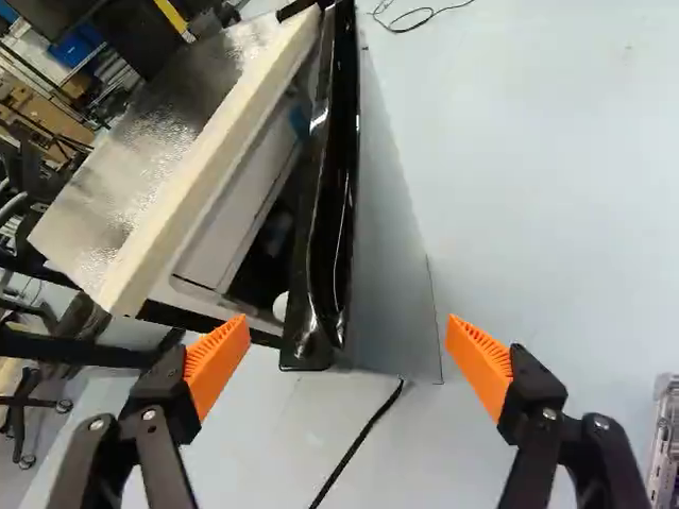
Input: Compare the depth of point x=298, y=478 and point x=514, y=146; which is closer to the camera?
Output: Point x=298, y=478
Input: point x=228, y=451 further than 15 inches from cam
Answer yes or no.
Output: Yes
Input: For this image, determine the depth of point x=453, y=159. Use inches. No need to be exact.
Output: 44 inches
